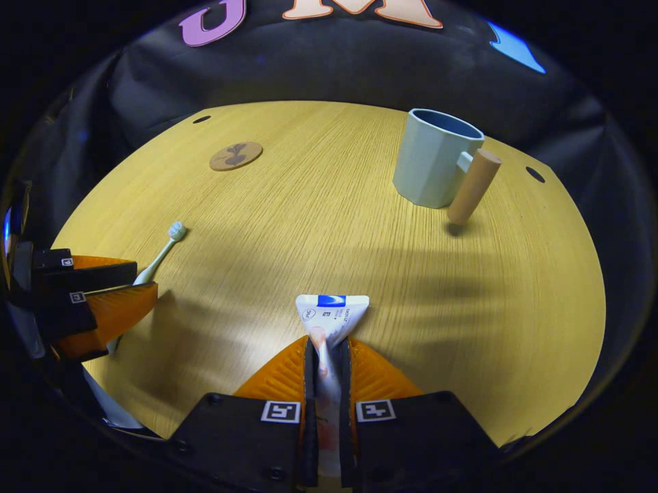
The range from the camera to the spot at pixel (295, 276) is 17.2 cm.
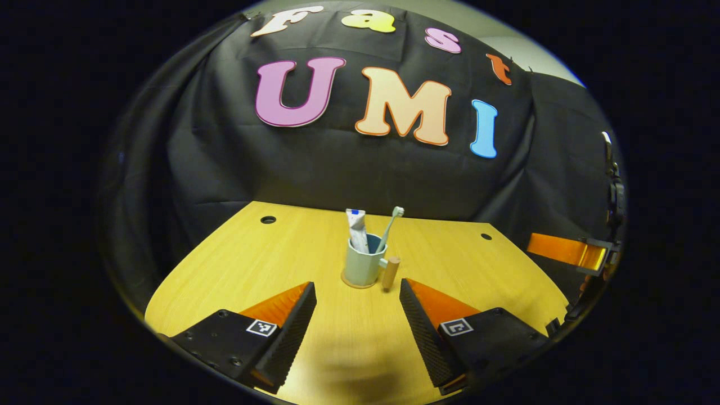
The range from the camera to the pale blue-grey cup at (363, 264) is 30.1 cm.
